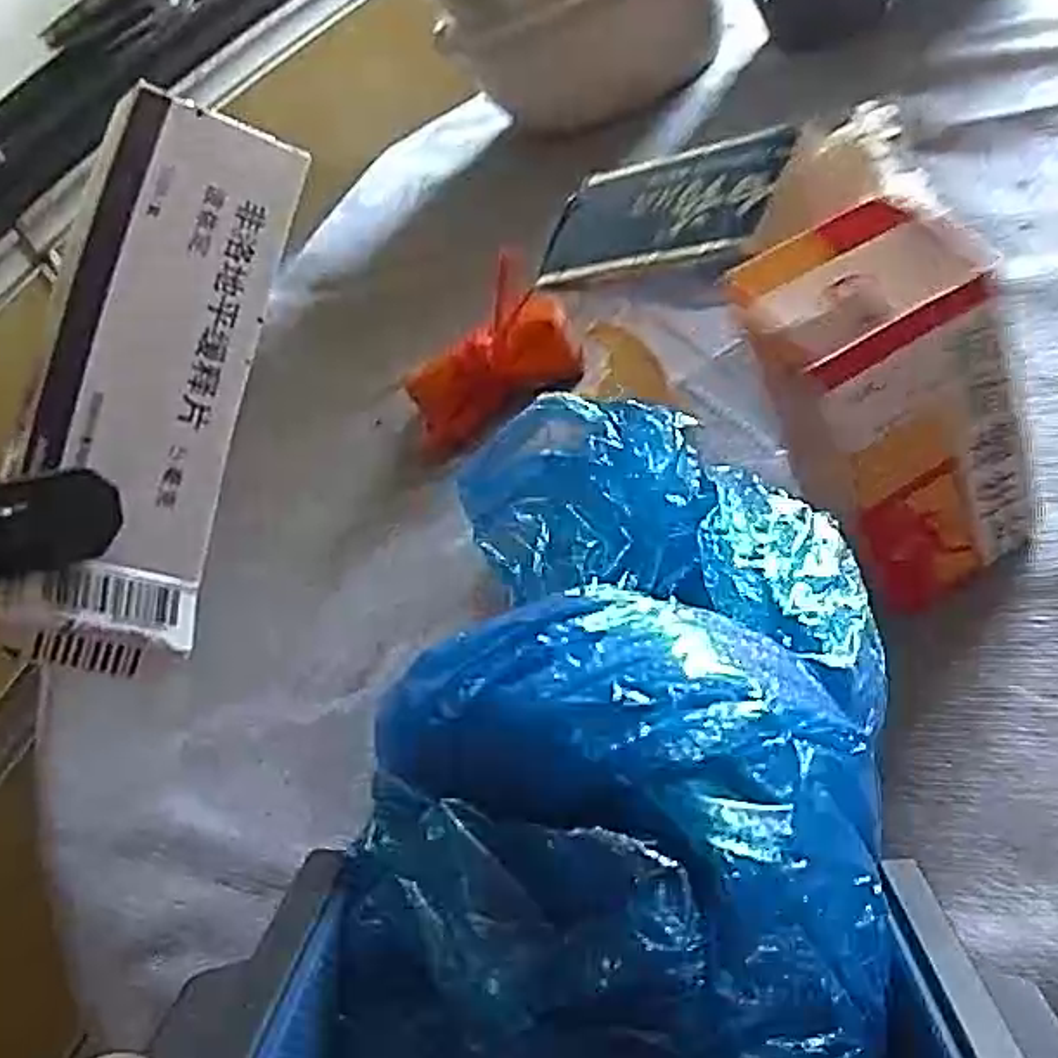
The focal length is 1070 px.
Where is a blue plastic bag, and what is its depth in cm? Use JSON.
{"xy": [615, 939], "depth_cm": 8.9}
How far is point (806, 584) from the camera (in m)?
0.15
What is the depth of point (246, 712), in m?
0.35
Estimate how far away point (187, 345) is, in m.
0.21
